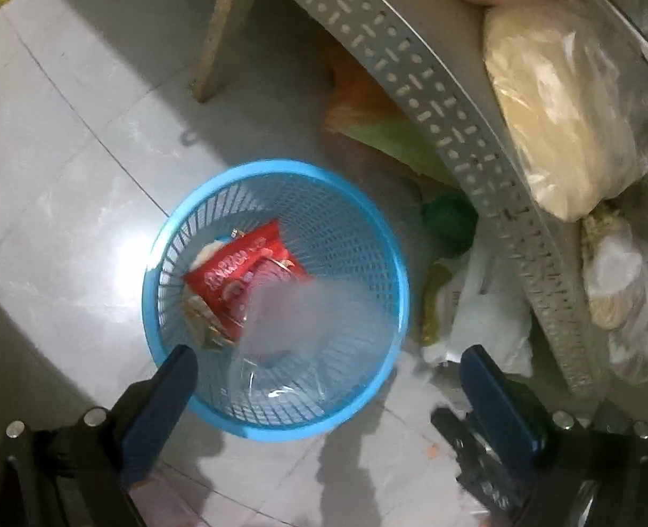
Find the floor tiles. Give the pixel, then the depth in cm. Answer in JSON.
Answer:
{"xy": [59, 243], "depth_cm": 35.2}

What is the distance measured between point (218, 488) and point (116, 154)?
1.811ft

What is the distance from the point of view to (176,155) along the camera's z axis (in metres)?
0.44

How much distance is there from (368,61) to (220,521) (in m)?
0.68

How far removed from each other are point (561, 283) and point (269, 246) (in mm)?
330

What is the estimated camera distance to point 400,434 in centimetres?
60.7

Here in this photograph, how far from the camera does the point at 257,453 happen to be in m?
0.47

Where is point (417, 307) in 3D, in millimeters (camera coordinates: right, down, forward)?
(181, 86, 616)

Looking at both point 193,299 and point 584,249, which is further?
point 193,299

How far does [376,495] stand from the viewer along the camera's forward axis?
575 millimetres

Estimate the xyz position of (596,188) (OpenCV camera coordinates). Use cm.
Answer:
(23.4, -6.4, 20.4)

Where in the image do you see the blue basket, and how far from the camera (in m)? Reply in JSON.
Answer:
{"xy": [378, 243], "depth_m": 0.341}

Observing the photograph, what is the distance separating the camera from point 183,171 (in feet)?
1.45

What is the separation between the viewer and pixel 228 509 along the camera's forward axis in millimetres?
435

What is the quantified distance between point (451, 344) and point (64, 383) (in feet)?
1.92

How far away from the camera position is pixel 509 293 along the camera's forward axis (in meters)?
0.44

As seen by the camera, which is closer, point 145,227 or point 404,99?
point 404,99

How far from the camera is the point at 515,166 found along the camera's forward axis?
0.20m

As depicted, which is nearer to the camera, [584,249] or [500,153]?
[500,153]
